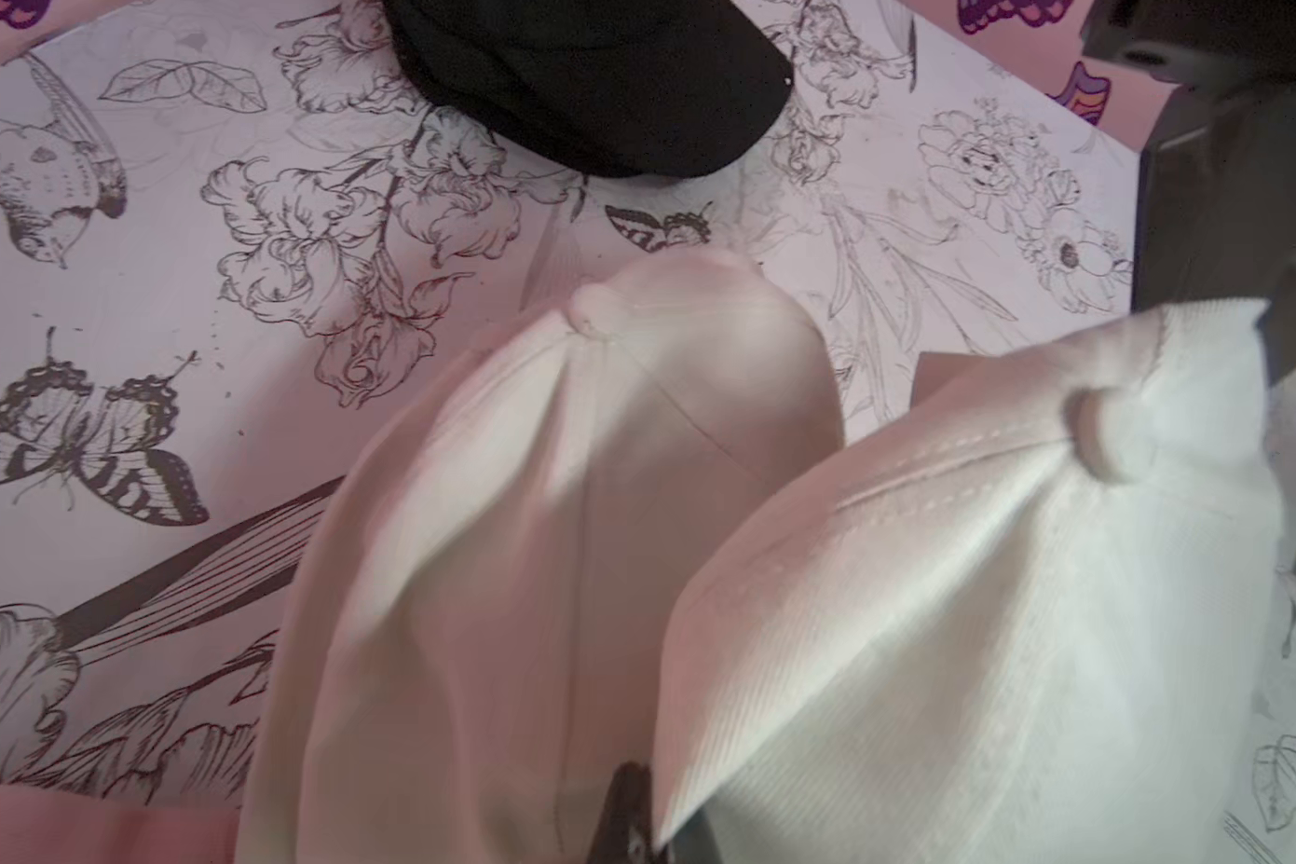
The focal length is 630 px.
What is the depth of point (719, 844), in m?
0.076
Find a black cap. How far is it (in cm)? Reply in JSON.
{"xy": [559, 21], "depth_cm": 29.7}
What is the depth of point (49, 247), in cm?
24.8
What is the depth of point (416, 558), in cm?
14.2
